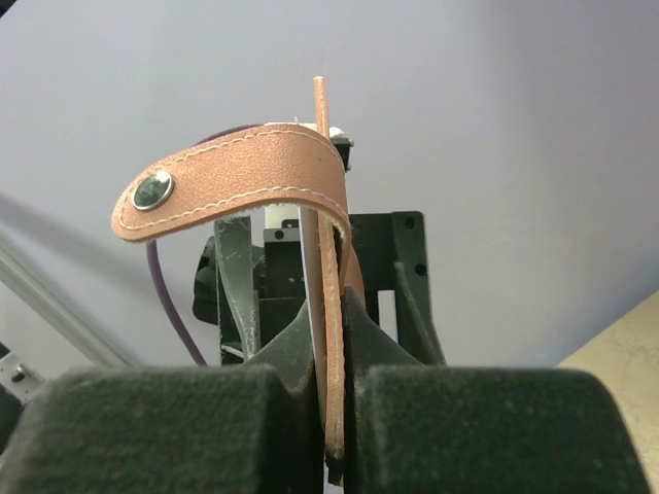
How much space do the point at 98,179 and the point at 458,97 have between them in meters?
0.549

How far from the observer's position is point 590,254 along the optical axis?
0.629 metres

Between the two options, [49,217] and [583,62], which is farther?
[49,217]

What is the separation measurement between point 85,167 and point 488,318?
67.0 cm

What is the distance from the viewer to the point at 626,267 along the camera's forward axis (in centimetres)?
63.2

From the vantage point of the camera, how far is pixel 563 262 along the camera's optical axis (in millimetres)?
633

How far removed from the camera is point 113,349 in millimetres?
660

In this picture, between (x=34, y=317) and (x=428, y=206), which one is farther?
(x=34, y=317)

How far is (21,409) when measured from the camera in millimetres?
955

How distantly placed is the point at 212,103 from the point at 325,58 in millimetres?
174

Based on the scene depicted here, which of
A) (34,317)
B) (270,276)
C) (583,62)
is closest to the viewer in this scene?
(270,276)

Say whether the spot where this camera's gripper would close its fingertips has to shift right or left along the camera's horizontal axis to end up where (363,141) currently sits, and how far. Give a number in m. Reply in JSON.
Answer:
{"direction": "right", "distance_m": 0.042}

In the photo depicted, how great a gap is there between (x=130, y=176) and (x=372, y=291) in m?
0.502

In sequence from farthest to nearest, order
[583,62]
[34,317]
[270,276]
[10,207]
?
[34,317] → [10,207] → [583,62] → [270,276]

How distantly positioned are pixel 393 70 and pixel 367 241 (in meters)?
0.405

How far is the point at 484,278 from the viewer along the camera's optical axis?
25.26 inches

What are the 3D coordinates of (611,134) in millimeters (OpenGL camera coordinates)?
(406, 175, -589)

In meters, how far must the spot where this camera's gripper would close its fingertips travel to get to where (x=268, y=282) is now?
0.111

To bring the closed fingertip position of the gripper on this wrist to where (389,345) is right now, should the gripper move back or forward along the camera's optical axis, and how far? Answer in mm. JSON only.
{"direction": "back", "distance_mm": 58}

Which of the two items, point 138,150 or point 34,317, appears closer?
point 138,150

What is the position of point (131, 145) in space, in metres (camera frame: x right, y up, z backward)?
(-0.303, 0.158, -0.593)

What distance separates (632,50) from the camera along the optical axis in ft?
1.850

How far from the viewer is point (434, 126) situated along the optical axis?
0.587 meters

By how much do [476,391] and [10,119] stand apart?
770mm

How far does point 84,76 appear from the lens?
0.573m

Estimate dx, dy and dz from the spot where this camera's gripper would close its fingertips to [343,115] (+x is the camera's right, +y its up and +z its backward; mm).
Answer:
(11, 213, -433)

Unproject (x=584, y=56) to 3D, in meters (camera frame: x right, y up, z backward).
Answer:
(0.351, 0.278, -0.565)
